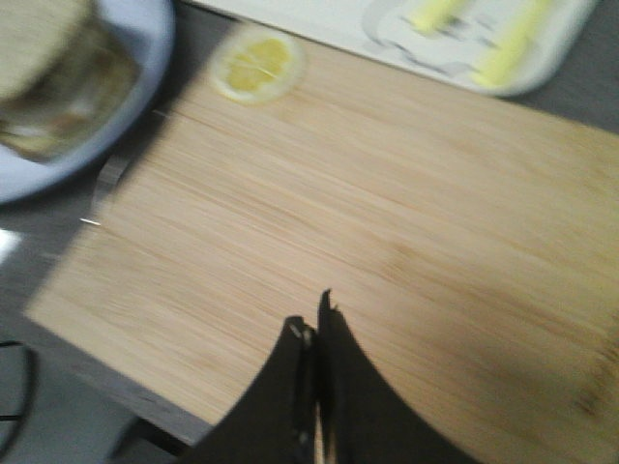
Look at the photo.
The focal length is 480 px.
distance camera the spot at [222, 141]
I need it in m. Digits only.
0.308
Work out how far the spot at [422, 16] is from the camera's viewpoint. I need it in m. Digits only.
0.320
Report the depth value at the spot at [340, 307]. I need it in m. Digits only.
0.264
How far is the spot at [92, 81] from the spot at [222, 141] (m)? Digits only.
0.099
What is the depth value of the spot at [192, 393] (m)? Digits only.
0.263
